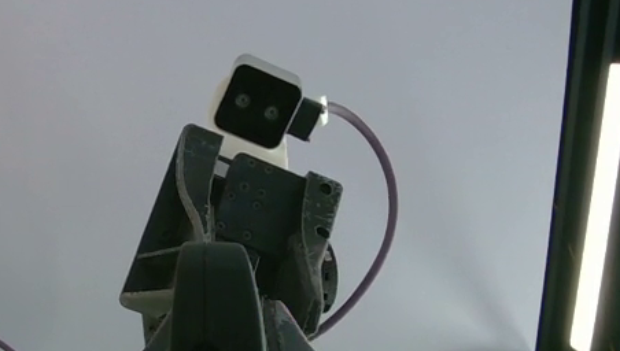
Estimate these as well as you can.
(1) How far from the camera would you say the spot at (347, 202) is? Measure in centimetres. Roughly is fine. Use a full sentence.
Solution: The spot at (347, 202) lies at roughly 90 cm from the camera.
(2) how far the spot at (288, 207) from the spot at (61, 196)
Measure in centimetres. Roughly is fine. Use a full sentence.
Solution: The segment joining the spot at (288, 207) and the spot at (61, 196) has a length of 57 cm.
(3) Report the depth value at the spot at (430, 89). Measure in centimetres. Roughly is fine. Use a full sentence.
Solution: The z-distance from the camera to the spot at (430, 89) is 89 cm.
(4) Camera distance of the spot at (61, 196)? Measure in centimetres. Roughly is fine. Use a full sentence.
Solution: The spot at (61, 196) has a depth from the camera of 79 cm.
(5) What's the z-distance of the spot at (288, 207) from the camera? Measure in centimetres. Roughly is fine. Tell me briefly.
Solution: The spot at (288, 207) sits 32 cm from the camera.
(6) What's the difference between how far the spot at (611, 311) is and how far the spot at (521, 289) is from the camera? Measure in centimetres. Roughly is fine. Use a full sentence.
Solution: The front-to-back separation from the spot at (521, 289) back to the spot at (611, 311) is 133 cm.
